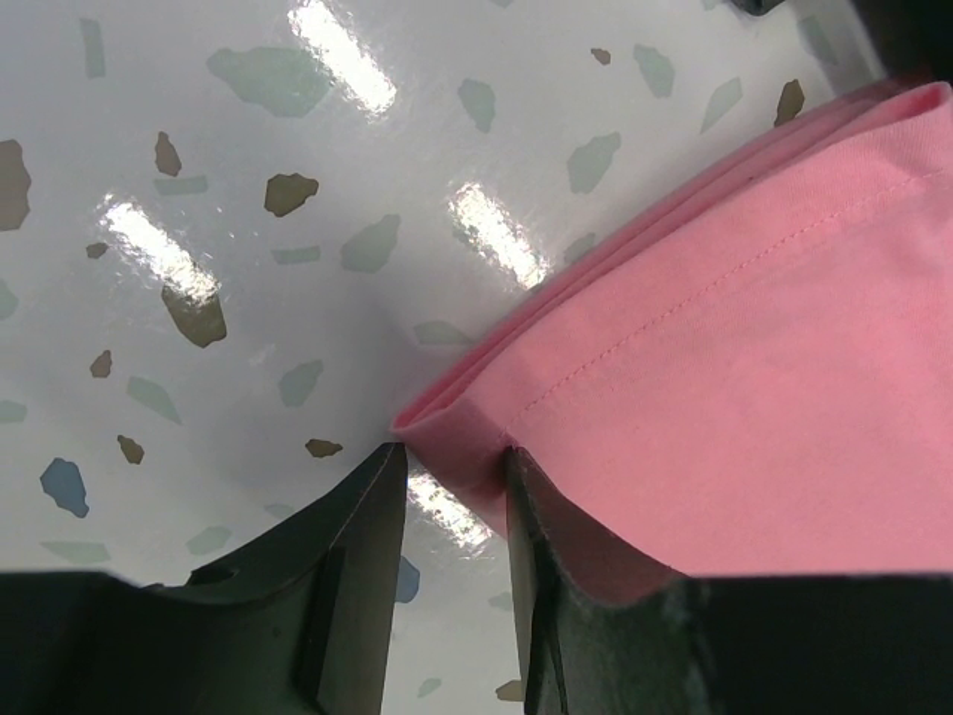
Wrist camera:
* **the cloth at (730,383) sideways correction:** right: 76 millimeters
